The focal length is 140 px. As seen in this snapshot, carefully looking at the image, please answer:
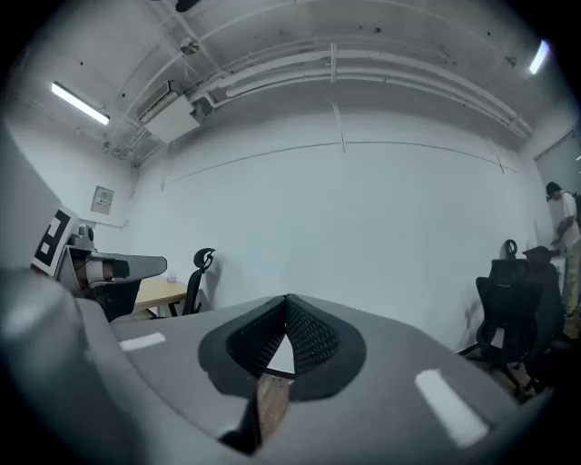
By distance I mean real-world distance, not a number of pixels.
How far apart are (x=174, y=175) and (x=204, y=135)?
788 mm

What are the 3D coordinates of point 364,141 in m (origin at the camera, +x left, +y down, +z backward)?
(-0.718, -0.798, -1.041)

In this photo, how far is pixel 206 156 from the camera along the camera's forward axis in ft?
5.167

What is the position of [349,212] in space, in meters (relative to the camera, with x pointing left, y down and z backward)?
(-0.486, -0.121, -0.992)

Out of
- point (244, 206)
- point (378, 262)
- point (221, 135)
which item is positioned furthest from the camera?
point (221, 135)

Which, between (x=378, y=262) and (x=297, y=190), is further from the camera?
(x=297, y=190)

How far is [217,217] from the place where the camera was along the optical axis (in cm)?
132.6

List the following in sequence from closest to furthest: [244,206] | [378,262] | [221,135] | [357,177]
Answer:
1. [378,262]
2. [357,177]
3. [244,206]
4. [221,135]

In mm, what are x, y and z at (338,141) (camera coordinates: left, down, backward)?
(-482, -809, -1113)

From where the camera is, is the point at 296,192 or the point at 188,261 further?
the point at 188,261

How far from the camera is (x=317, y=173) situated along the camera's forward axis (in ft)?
3.669

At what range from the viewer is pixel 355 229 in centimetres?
96.2

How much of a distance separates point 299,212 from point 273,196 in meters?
0.279

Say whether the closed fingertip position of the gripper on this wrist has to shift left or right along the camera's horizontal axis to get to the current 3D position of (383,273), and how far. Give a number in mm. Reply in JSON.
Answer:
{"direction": "right", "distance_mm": 713}

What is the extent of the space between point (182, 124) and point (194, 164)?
2.290 feet

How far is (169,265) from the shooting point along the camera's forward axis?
145.3 centimetres

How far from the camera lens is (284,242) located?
1090 millimetres

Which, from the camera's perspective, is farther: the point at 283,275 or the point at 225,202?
the point at 225,202

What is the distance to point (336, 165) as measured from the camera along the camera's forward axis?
1.083m

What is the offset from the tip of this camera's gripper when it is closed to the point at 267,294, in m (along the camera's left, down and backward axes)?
(0.151, 0.496, -0.948)

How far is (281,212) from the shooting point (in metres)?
1.142

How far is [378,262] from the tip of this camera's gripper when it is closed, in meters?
1.043

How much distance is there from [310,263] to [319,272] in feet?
0.300

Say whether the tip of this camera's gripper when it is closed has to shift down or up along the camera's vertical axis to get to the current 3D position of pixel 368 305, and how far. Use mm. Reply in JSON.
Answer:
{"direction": "down", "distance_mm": 517}

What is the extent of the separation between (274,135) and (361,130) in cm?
89.3

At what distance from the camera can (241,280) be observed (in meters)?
1.139

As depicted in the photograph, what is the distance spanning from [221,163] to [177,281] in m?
1.530
